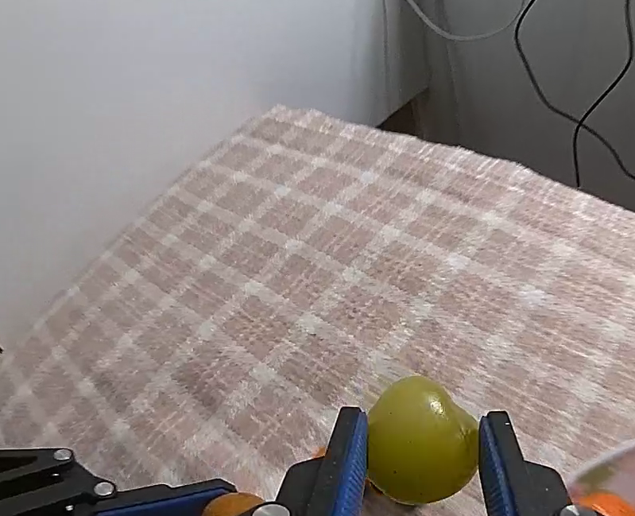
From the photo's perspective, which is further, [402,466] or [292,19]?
[292,19]

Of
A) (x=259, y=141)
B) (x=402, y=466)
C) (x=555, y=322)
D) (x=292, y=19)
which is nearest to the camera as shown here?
(x=402, y=466)

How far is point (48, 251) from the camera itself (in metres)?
0.368

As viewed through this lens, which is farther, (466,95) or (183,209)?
(466,95)

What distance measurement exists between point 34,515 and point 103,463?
0.377 feet

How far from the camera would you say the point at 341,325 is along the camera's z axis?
26.3 centimetres

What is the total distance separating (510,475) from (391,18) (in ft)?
1.953

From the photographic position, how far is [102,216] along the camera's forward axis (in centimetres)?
39.8

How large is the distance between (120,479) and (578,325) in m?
0.258

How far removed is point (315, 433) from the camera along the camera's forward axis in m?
0.224

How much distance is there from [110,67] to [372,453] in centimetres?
36.4

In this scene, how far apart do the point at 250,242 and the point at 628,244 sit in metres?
0.240

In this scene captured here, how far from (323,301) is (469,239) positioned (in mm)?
94

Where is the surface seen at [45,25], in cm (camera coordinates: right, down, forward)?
(-21.3, -17.4, 29.8)

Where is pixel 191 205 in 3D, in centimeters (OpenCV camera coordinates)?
(-10.1, -4.2, 38.0)

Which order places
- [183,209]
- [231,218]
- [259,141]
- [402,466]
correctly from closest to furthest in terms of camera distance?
[402,466] → [231,218] → [183,209] → [259,141]

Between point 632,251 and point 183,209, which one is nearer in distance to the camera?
point 632,251

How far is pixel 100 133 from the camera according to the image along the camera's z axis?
14.60 inches

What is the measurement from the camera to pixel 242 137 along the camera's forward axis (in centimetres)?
43.0

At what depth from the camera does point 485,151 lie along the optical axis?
65.6 cm

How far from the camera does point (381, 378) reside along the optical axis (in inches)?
9.21

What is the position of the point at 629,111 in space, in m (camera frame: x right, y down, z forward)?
(0.341, -0.176, 0.453)

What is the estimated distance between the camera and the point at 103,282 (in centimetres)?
34.8
